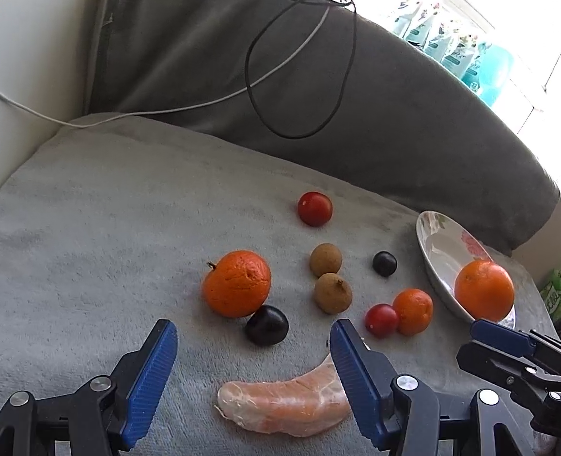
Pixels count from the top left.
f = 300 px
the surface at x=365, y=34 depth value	26.2 centimetres
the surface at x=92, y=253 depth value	15.8 centimetres
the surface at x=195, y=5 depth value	22.7 centimetres
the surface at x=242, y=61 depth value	27.7 centimetres
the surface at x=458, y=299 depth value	25.6 centimetres
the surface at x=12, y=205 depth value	14.8 centimetres
